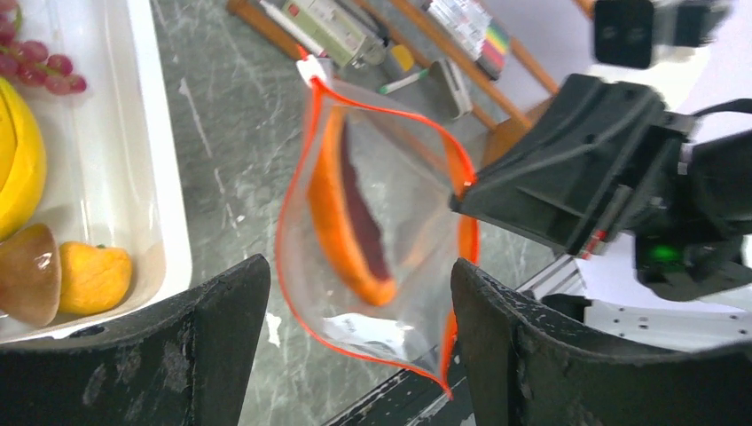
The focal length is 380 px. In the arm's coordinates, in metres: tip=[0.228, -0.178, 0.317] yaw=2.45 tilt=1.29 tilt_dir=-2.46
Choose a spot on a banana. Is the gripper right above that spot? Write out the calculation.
Banana: pixel (22, 190)
Going straight down, the gripper lands at: (197, 313)
Gap right in the picture ≈ -0.149 m
Gap up in the picture ≈ 0.079 m
Picture right, in the arm's axes = (cos(yaw), sin(yaw)) = (cos(2.45), sin(2.45)) = (-0.770, 0.638)
Picture up, in the arm's axes = (-sin(yaw), cos(yaw)) = (-0.638, -0.770)
Move = gap right × picture right + gap up × picture up = -0.149 × (-0.770, 0.638) + 0.079 × (-0.638, -0.770) = (0.064, -0.156) m
New position = tip + move = (0.228, -0.178) + (0.064, -0.156) = (0.292, -0.334) m
Distance to move = √(0.064² + (-0.156)²) = 0.169 m
Lined up (within 0.02 m)? 0.169 ≥ 0.02, so no
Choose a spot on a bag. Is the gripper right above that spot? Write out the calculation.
Bag: pixel (372, 139)
Going straight down, the gripper lands at: (197, 313)
Gap right in the picture ≈ 0.015 m
Gap up in the picture ≈ 0.065 m
Picture right, in the arm's axes = (cos(yaw), sin(yaw)) = (cos(2.45), sin(2.45)) = (-0.770, 0.638)
Picture up, in the arm's axes = (-sin(yaw), cos(yaw)) = (-0.638, -0.770)
Move = gap right × picture right + gap up × picture up = 0.015 × (-0.770, 0.638) + 0.065 × (-0.638, -0.770) = (-0.053, -0.040) m
New position = tip + move = (0.228, -0.178) + (-0.053, -0.040) = (0.175, -0.218) m
Distance to move = √((-0.053)² + (-0.040)²) = 0.066 m
Lined up (within 0.02 m)? 0.066 ≥ 0.02, so no
